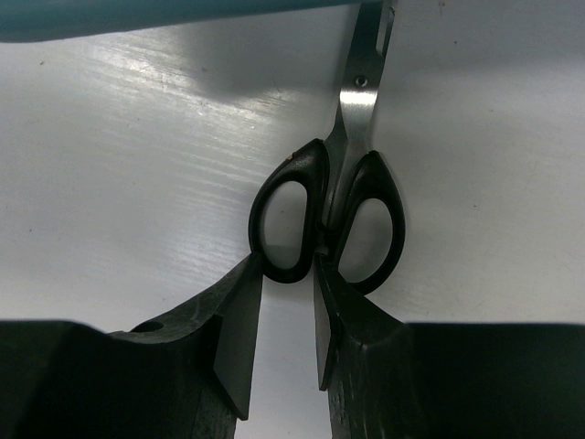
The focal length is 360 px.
Is pixel column 407, row 294 nearer to the camera than pixel column 212, row 86, or the other way round?
pixel column 212, row 86

From where this photo was taken, how far away is pixel column 258, row 127 (cm)?
14.4

For pixel column 178, row 316 and pixel column 155, row 111, whose distance to the camera is larger?
pixel column 155, row 111

Report the depth value at pixel column 315, row 87. Measure in cm.
13.9

please estimate depth for pixel column 537, row 146
Measure in cm.
14.4

Pixel column 537, row 146 from pixel column 155, row 111, distance (cm)?
15.5

